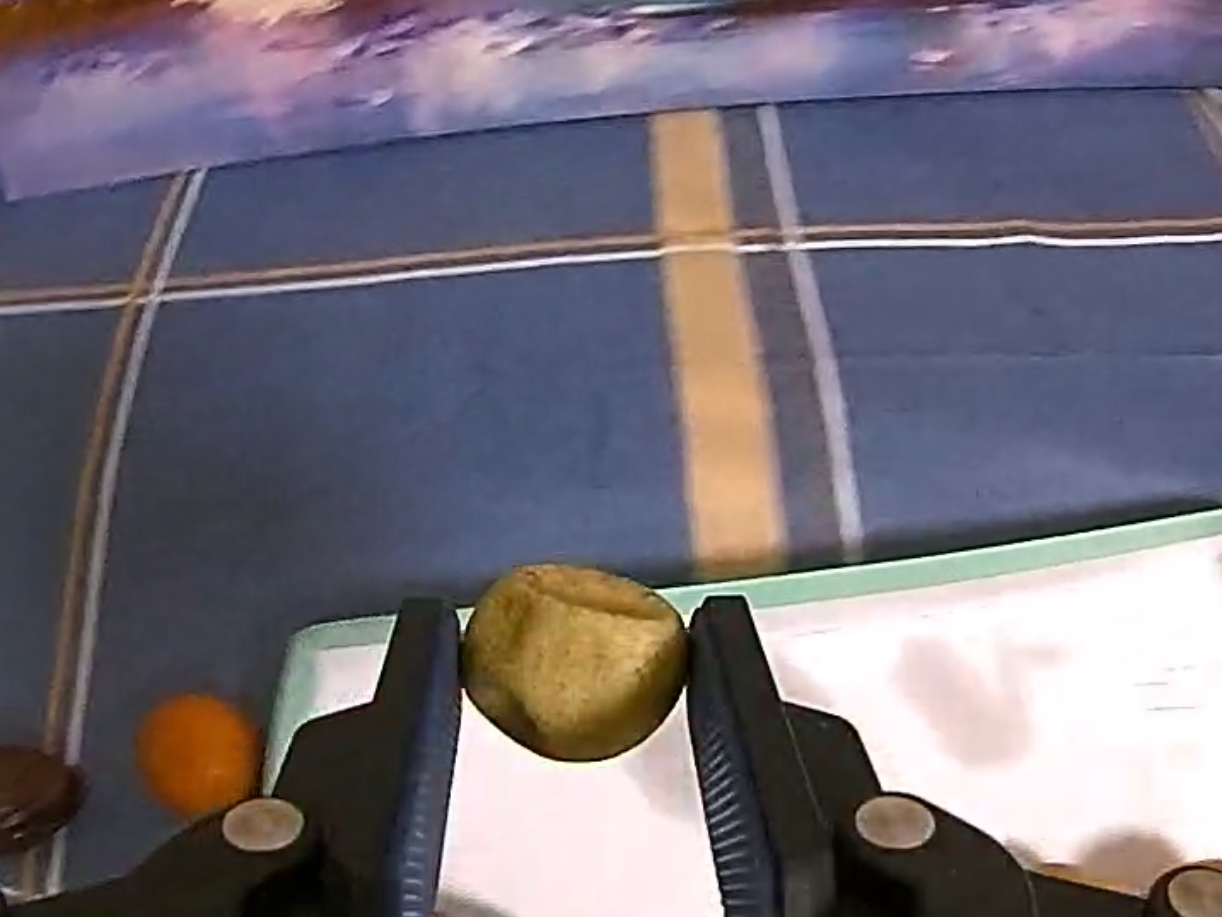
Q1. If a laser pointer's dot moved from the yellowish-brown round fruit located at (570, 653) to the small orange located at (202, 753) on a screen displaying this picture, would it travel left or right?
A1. left

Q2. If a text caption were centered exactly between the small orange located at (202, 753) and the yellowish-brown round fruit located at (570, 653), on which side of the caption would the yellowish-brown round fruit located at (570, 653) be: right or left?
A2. right

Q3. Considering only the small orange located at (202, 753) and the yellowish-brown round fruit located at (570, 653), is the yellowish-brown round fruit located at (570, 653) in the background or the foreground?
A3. the foreground

